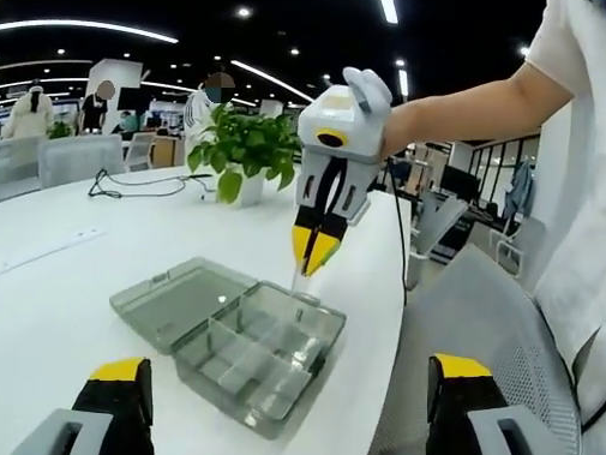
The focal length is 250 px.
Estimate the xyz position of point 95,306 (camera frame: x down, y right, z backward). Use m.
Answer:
(0.095, -0.264, -0.230)

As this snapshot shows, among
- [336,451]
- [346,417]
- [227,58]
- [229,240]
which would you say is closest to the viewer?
[336,451]

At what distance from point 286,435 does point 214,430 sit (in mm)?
62

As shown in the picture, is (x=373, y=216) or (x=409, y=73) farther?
(x=409, y=73)

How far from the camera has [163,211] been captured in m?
0.579

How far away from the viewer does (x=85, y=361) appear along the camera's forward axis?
0.156 metres

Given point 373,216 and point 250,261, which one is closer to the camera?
point 250,261

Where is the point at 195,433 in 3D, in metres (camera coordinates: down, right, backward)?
(0.166, -0.086, -0.139)

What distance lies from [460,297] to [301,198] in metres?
0.246

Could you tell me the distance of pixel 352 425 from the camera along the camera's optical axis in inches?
7.04

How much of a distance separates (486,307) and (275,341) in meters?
0.257

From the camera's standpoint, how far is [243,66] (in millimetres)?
4456

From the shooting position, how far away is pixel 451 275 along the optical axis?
1.096 feet

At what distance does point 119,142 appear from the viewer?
3.039ft

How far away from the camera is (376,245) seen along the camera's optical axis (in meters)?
0.657

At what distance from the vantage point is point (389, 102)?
0.186 m

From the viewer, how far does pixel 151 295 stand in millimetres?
256

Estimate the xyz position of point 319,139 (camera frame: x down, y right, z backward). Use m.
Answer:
(-0.077, 0.015, -0.212)

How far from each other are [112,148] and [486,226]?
10.248ft

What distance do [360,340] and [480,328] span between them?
15.6 centimetres

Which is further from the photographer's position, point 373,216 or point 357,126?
point 373,216

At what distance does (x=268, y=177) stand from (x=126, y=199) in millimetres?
479

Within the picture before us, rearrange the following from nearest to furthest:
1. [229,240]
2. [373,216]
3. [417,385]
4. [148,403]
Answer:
[148,403], [417,385], [229,240], [373,216]
